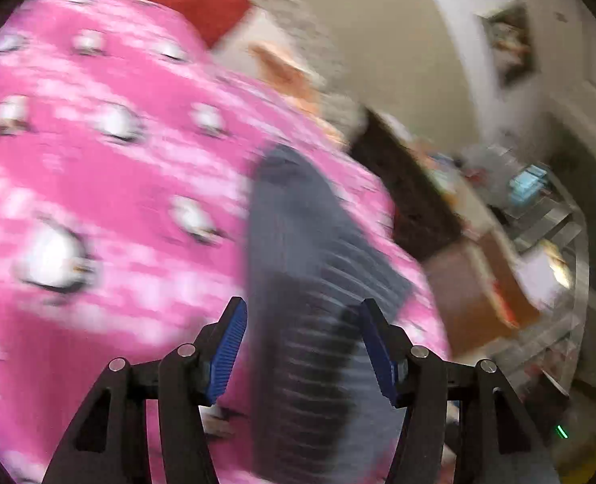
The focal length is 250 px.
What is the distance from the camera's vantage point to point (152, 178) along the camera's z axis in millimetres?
177

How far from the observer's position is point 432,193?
0.950 m

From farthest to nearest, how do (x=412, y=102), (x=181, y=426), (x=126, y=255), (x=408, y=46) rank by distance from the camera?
(x=412, y=102)
(x=408, y=46)
(x=126, y=255)
(x=181, y=426)

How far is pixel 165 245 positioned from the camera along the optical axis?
15.7cm

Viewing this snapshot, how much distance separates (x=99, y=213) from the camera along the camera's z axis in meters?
0.129

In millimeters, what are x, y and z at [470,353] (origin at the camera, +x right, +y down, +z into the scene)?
(545, 354, 582)

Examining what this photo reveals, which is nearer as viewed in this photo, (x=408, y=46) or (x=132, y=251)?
(x=132, y=251)

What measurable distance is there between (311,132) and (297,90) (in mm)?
277

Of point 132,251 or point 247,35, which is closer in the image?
point 132,251

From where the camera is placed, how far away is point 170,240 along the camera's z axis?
0.532 ft

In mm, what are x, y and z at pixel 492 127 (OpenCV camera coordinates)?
(1812, -1084, 1590)

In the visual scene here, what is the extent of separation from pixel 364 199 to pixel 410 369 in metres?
0.572

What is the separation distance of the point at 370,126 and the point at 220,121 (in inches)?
50.33

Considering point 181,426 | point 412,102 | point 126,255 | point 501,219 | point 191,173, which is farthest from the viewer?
point 501,219

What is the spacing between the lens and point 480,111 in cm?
143.9

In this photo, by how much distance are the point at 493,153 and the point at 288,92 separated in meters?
2.384

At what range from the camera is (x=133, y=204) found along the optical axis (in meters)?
0.154

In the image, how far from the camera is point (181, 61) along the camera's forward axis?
23.1 cm

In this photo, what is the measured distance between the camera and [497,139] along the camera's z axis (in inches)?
67.55

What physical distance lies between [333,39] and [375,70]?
471 millimetres

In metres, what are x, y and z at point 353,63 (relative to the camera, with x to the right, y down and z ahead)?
(0.302, -0.991, 1.082)

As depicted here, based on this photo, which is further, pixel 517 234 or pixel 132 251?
pixel 517 234

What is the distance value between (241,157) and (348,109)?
0.994 metres
